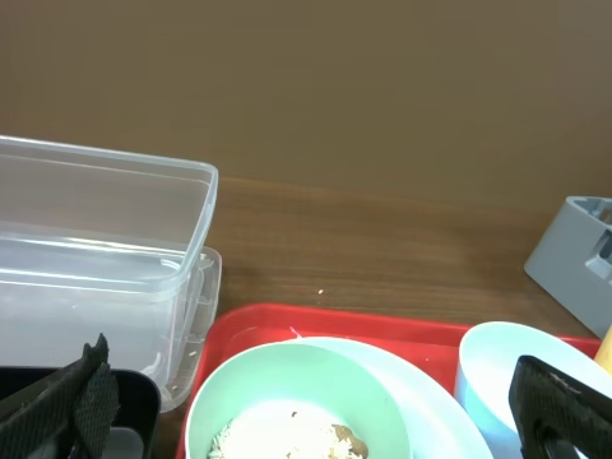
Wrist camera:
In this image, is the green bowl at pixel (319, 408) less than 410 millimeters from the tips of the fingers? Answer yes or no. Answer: Yes.
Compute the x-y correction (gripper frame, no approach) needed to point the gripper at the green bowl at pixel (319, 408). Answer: Right 5 millimeters, down 163 millimeters.
